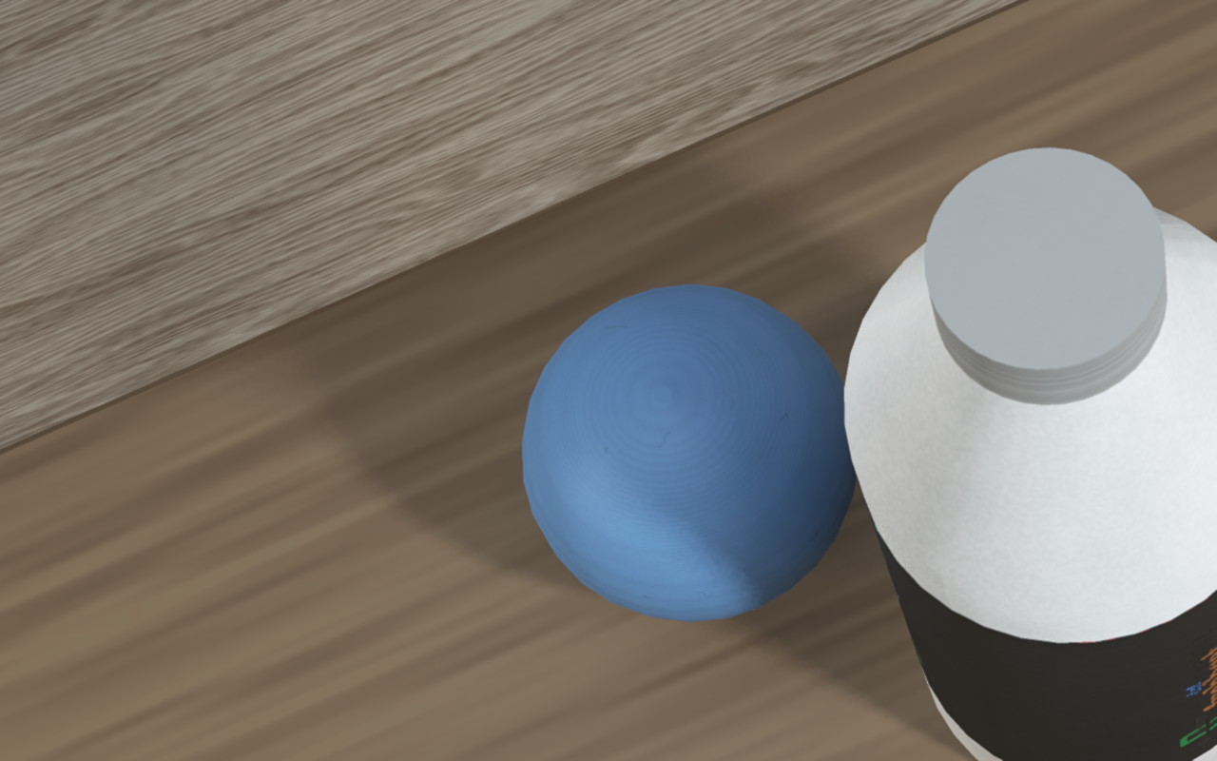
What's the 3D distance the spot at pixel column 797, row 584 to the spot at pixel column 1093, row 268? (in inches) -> 6.9 in.
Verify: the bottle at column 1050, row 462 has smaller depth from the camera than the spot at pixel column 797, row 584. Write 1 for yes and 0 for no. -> 1
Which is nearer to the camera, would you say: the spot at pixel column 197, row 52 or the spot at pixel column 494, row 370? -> The spot at pixel column 494, row 370.
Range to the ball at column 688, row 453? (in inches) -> 21.2 in.
